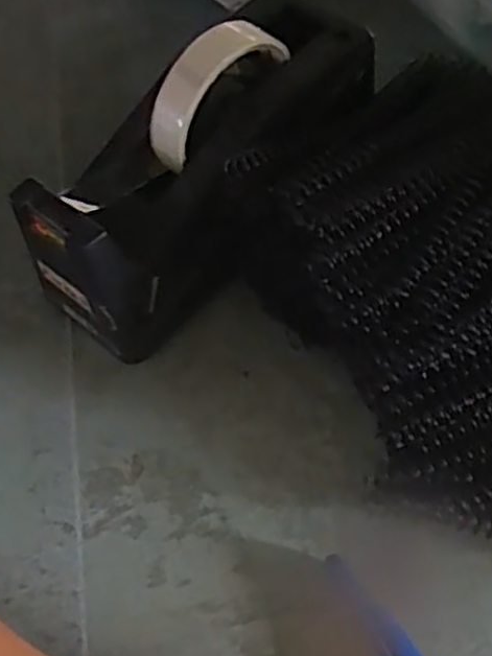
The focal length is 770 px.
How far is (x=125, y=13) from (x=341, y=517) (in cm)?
44.4

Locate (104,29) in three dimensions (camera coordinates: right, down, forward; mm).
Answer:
(-110, -236, 610)

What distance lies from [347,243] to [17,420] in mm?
196

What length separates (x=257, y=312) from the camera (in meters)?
0.405

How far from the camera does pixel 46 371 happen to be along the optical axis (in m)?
0.424

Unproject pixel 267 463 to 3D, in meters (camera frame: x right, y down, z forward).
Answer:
(0.011, 0.065, 0.375)

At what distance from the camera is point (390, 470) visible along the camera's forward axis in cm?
35.5

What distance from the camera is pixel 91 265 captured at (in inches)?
14.05

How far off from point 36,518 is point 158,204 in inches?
6.32

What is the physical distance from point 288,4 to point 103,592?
32.3 cm

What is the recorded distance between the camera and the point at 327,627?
0.333 meters

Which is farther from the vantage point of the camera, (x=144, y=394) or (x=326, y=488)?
(x=144, y=394)

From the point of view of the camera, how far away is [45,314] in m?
0.441

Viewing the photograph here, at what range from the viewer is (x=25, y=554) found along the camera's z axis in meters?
0.369

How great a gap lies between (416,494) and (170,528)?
0.115 meters

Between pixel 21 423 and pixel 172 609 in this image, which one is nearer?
pixel 172 609

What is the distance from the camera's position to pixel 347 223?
33.4cm

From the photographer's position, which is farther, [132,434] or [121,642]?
[132,434]

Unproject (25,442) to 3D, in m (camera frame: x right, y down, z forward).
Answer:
(-0.109, 0.057, 0.400)

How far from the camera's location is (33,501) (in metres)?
0.384

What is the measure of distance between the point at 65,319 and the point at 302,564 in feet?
0.613
